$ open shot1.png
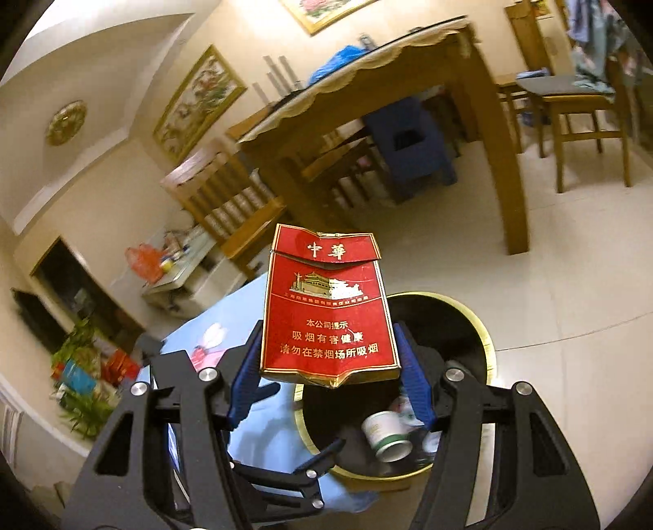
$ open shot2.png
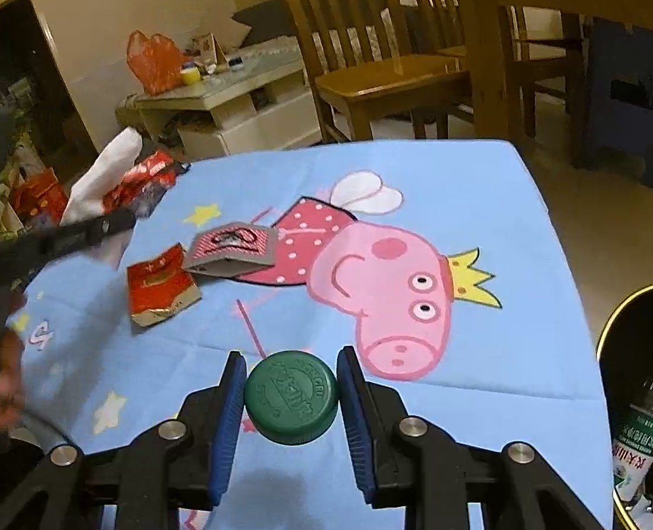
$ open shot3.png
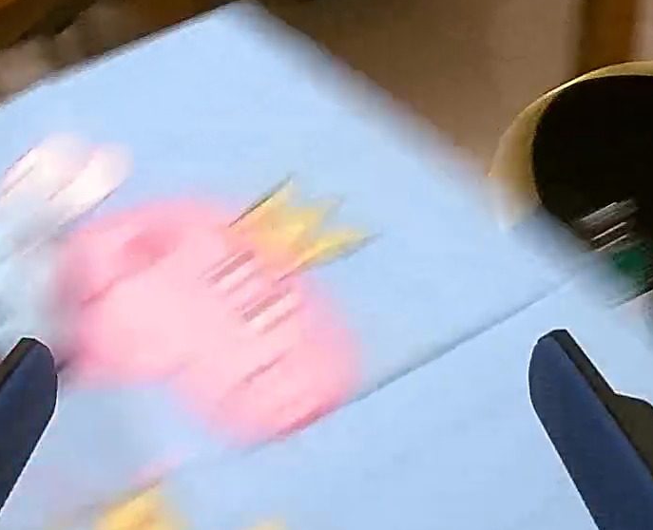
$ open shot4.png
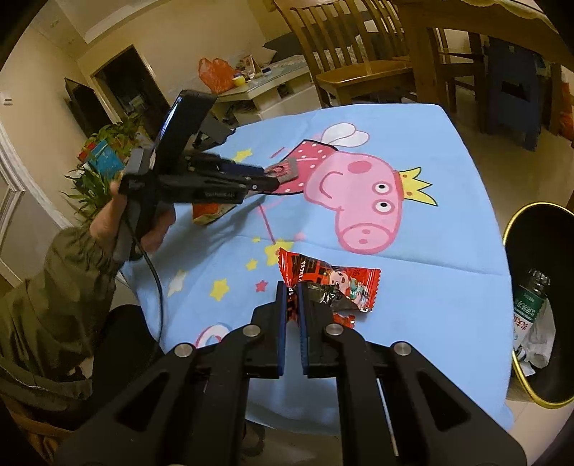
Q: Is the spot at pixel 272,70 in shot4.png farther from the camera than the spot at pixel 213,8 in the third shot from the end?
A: No
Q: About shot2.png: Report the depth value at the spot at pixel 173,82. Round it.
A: 169 cm
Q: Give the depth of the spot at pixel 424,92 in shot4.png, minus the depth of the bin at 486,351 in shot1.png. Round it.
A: 36 cm
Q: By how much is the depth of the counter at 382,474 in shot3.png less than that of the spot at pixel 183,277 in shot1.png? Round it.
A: 122 cm
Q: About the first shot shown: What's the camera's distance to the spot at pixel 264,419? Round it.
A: 26 cm
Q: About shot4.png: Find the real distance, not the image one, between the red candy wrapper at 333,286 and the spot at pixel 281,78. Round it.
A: 148 cm
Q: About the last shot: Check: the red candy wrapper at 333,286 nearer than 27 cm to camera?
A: Yes
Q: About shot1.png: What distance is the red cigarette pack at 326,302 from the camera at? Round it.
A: 12 cm
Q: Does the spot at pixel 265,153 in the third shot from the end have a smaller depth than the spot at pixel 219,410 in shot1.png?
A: No
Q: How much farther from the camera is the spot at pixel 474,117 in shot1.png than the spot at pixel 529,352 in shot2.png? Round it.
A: 30 cm
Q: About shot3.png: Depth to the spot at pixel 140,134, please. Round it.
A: 33 cm
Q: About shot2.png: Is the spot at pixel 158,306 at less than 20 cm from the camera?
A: No
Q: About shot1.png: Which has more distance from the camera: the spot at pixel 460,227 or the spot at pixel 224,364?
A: The spot at pixel 460,227
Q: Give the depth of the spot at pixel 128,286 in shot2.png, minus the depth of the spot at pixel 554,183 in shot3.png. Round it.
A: -7 cm
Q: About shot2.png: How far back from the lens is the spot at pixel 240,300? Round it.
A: 28 cm
